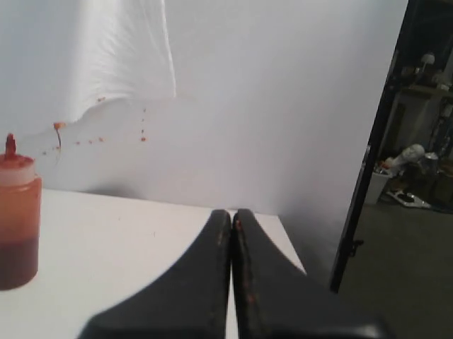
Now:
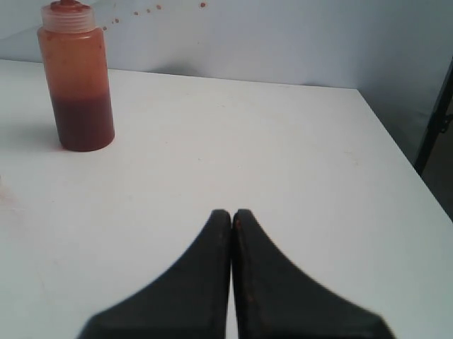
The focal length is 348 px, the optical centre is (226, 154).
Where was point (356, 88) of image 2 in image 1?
[277, 215]
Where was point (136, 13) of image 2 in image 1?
[78, 143]
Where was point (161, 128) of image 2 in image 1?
[89, 261]
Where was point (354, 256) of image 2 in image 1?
out of view
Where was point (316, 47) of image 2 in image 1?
[242, 180]
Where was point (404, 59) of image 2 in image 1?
[315, 194]
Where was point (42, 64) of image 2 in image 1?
out of view
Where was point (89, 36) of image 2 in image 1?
[27, 187]
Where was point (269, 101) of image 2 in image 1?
[198, 228]
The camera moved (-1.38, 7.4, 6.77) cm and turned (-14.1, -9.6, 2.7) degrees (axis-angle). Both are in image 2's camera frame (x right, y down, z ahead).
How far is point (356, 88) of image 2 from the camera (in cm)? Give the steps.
In image 1: (277, 215)
Lens distortion: small
With the camera's turn undone = (277, 215) rotated by (14.1, 9.6, -2.7) degrees = (339, 125)
Disparity in y = 125 - 88 = 37 px
Pixels from centre = 125 - 154 = -29 px
Depth = (focal length · move down - pixels from centre · move ahead) / disparity = (348 · 7.4 - (-29) · 6.77) / 37 = (2575.2 - (-196.33)) / 37 = 2771.53 / 37 = 74.9 cm
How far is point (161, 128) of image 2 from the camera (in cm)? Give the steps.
In image 1: (89, 261)
Lens distortion: small
With the camera's turn undone = (89, 261) rotated by (14.1, 9.6, -2.7) degrees = (160, 174)
Disparity in y = 174 - 128 = 46 px
Pixels from centre = 174 - 154 = 20 px
Depth = (focal length · move down - pixels from centre · move ahead) / disparity = (348 · 7.4 - 20 · 6.77) / 46 = (2575.2 - 135.4) / 46 = 2439.8 / 46 = 53.0 cm
